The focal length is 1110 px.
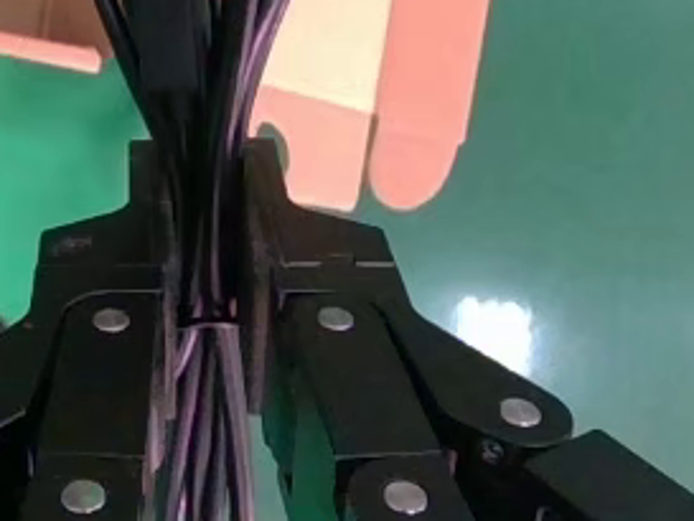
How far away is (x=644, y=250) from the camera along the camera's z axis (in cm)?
65.4

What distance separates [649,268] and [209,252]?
547mm

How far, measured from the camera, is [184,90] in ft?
0.461

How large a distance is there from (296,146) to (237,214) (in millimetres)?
350

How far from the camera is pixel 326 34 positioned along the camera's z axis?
0.492 m

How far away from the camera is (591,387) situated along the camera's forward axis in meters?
0.642

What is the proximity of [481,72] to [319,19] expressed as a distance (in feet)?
0.337

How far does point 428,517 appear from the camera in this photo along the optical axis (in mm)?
91

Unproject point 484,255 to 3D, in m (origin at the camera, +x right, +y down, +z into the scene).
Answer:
(0.065, -0.004, 0.576)

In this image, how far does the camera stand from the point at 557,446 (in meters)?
0.104

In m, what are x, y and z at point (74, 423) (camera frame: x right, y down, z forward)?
(-0.024, 0.014, 0.097)

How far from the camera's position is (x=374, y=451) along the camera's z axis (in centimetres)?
9.8

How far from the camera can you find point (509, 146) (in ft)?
1.887

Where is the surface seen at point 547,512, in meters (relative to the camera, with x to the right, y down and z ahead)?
(0.016, 0.021, 0.101)

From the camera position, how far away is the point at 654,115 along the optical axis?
0.643 meters
